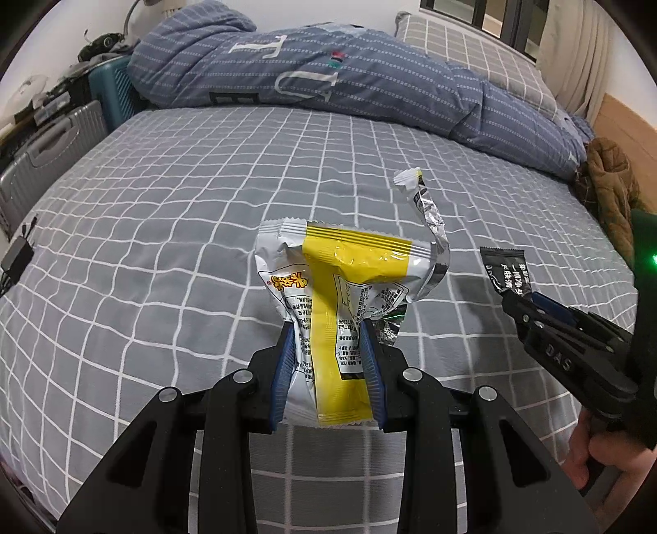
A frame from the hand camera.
[request] distance camera pixel (166, 147)
Use cm. Roughly is fine.
[reply] 39 centimetres
[request] distance camera pixel (139, 189)
Use cm. Roughly is fine.
[reply] 29 centimetres
[request] distance camera pixel (384, 357)
Use cm. Roughly is fine.
[reply] 8 centimetres
[request] distance camera pixel (201, 302)
Use cm. Roughly is fine.
[reply] 19 centimetres
[request] distance camera pixel (351, 374)
Use cm. Roughly is fine.
[reply] 11 centimetres
